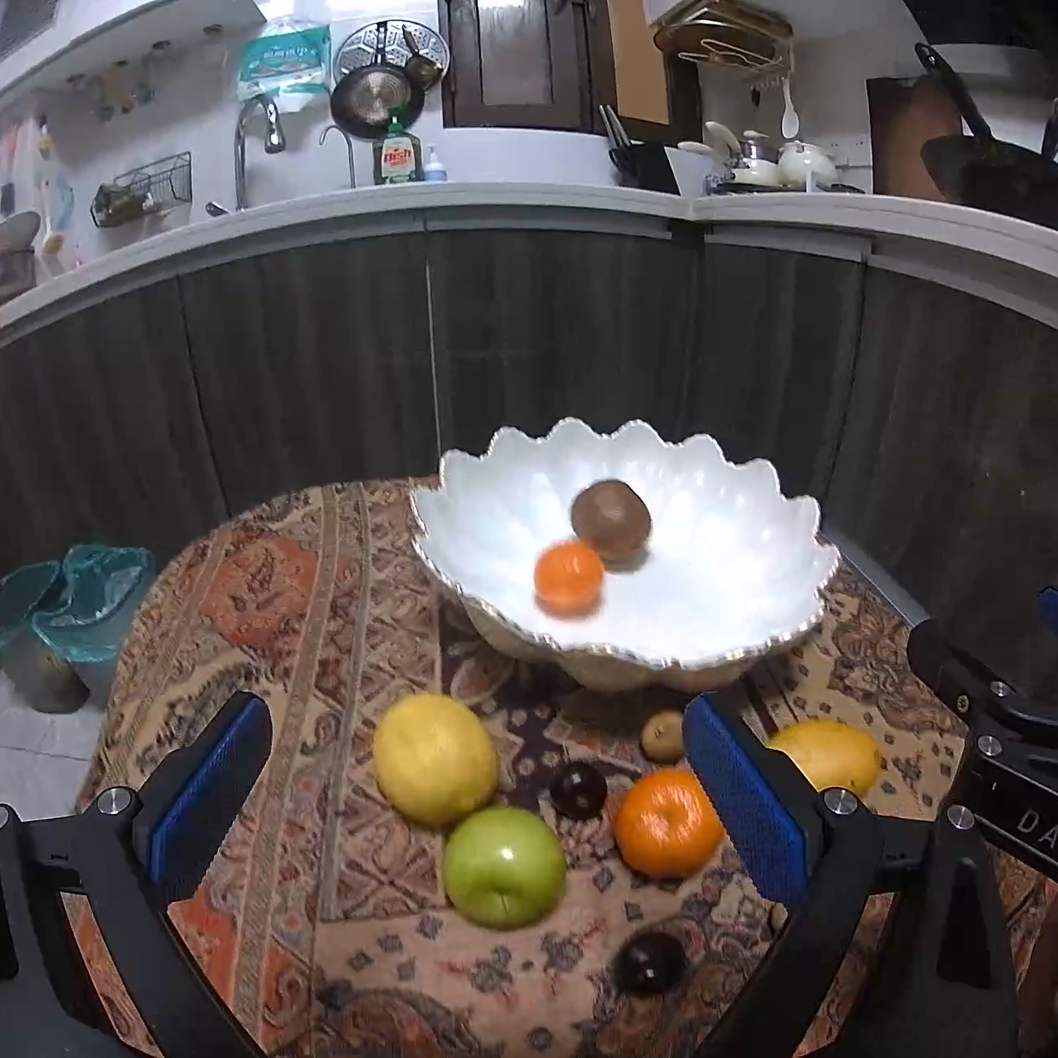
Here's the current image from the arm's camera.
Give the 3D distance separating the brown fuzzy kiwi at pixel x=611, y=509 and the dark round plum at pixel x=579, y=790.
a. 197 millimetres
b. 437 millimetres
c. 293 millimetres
a

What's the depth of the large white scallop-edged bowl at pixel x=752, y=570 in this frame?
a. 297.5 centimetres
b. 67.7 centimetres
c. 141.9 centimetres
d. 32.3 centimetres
d

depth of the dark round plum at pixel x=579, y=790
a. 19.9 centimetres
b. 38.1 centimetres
a

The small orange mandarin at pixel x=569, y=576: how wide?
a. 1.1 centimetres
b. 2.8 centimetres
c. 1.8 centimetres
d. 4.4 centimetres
d

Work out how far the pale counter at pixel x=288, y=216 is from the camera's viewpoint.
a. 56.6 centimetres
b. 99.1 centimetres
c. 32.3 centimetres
a

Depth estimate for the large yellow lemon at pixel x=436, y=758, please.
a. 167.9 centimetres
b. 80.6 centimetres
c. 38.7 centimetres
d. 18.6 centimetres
d

